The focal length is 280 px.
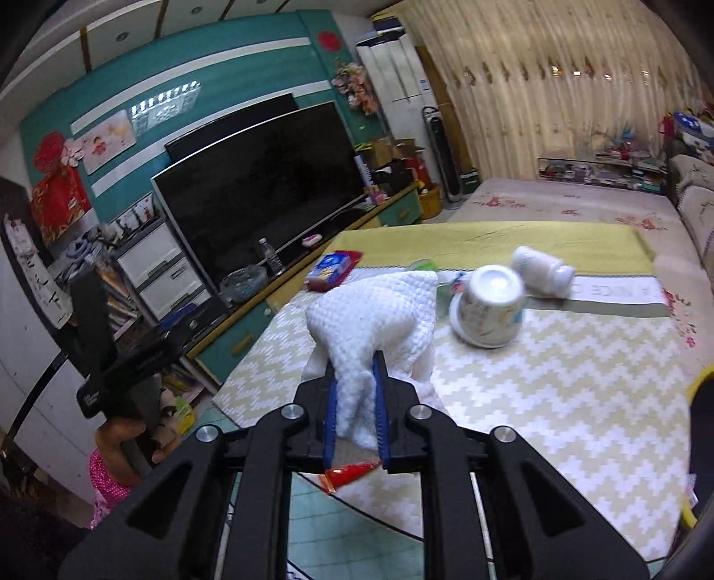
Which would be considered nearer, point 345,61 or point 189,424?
point 189,424

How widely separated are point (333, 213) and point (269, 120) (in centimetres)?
86.5

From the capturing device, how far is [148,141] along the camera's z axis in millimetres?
1220

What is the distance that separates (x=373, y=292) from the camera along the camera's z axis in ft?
0.43

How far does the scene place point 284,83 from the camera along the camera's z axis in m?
1.71

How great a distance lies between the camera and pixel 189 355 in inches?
49.95

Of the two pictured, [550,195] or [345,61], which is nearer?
[550,195]

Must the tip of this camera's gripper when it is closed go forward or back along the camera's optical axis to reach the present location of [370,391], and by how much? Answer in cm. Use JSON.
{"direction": "back", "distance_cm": 2.5}

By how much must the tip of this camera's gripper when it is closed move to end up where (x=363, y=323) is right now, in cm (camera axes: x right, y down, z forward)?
(0.3, -2.3, -1.2)

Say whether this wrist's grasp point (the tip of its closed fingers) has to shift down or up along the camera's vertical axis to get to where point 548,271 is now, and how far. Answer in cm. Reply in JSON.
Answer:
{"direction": "up", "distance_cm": 6.1}

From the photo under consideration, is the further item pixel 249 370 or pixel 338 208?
pixel 338 208

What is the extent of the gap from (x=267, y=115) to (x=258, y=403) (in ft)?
6.47

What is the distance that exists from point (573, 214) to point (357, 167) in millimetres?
1671

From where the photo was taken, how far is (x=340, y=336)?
11.6 centimetres

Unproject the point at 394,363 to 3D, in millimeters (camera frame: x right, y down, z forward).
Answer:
(19, 34, 128)

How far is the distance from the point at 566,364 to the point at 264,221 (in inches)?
70.55

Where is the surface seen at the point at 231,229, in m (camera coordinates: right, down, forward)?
(-0.772, -0.397, 1.566)

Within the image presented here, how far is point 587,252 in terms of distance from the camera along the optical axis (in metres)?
0.29

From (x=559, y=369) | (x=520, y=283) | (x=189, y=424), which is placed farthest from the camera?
(x=189, y=424)

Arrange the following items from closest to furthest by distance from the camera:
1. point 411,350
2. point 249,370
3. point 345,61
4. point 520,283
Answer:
point 411,350
point 520,283
point 249,370
point 345,61

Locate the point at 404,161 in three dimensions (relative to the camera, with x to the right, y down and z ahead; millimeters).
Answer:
(426, -1132, 2162)

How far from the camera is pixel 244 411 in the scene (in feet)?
1.07

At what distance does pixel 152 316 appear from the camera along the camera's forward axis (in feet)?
3.79

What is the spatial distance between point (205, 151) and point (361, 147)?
49.32 inches

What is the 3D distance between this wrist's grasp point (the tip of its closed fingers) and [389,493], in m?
0.15

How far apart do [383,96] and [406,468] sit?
279.2cm

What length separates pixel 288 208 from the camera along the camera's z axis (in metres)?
1.81
